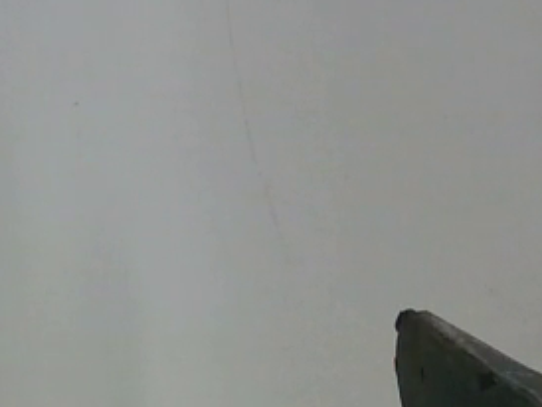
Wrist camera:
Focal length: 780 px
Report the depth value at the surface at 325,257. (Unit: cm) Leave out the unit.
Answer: 46.3
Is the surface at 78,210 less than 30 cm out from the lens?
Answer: No.
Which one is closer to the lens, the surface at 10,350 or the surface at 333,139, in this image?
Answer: surface at 10,350
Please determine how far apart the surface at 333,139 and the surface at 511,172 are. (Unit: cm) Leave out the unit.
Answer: 12.8
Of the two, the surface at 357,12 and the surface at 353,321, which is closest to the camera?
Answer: surface at 353,321
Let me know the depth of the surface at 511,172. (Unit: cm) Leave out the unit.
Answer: 54.3
